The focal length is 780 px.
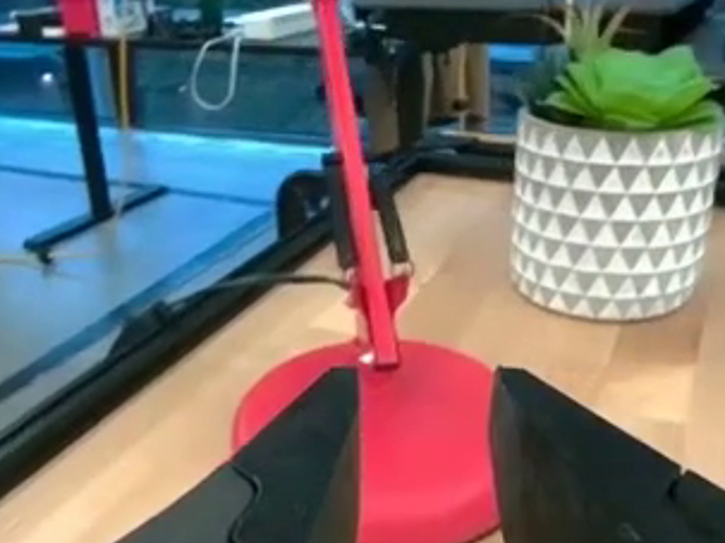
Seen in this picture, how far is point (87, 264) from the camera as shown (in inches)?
104.04

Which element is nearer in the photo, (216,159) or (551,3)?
(551,3)

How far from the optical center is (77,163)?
3.672 m

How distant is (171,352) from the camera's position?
1.518 feet

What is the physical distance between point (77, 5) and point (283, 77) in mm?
1515

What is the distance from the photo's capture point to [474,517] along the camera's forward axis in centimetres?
32.2

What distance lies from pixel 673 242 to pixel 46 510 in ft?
1.215

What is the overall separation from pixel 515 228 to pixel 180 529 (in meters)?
0.459

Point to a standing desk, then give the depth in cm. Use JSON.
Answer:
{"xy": [89, 120], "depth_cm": 293.8}

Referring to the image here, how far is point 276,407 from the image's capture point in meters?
0.367

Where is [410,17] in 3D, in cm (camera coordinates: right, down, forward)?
(7.0, -37.3, 114.0)

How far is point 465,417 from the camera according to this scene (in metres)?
0.359

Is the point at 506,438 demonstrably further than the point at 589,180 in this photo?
No

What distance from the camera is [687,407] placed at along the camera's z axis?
0.408m

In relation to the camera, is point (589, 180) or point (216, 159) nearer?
point (589, 180)

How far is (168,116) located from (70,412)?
12.469ft

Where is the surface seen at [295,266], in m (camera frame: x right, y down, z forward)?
(-0.050, -0.004, 0.578)

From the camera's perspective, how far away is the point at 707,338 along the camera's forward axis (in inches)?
18.68
